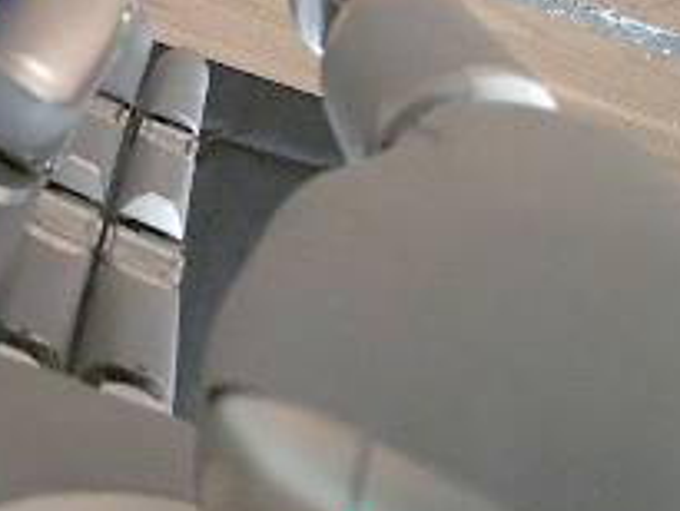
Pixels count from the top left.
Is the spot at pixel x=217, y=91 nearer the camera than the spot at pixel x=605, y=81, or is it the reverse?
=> the spot at pixel x=605, y=81
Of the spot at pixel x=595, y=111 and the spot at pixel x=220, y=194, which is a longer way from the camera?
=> the spot at pixel x=220, y=194
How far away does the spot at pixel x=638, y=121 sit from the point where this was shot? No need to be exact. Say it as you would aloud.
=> forty-nine centimetres
